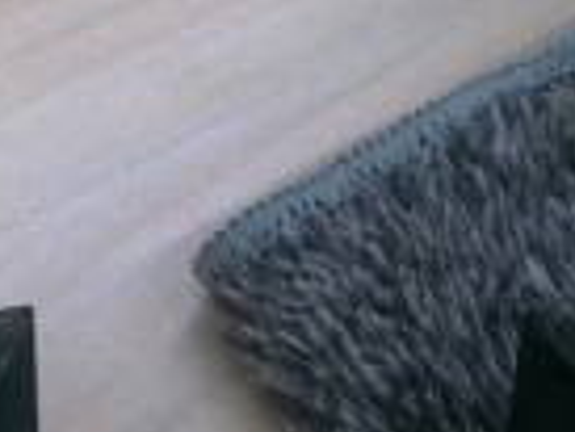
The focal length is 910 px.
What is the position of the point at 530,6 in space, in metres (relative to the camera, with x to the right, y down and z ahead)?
(0.041, -0.035, 0.164)

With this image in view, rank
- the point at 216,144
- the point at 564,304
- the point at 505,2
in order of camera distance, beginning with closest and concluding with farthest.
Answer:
the point at 564,304 < the point at 216,144 < the point at 505,2

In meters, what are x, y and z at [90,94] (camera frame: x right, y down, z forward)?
(-0.031, -0.019, 0.142)

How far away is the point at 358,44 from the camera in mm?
155

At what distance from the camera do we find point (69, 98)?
141 mm

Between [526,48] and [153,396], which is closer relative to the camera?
[153,396]

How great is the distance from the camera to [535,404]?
9.5 centimetres

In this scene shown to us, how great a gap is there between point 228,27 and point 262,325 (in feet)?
0.191

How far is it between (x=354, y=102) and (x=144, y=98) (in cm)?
3.3

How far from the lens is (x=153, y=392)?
123 millimetres

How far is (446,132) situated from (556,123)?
1.7cm

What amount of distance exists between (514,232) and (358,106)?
3.7 cm

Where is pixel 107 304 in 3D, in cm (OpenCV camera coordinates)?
(-2.6, 1.3, 12.7)

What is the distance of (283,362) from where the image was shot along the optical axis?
11.4 centimetres

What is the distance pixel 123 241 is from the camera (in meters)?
0.132

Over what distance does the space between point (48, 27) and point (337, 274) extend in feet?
0.216

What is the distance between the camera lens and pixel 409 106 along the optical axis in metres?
0.151

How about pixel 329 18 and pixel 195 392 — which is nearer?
pixel 195 392

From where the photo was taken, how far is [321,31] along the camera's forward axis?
155 millimetres

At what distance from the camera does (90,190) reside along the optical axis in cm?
13.5

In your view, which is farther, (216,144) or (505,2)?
(505,2)

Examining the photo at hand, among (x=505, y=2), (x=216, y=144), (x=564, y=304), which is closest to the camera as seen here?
(x=564, y=304)

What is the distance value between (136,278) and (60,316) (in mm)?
12
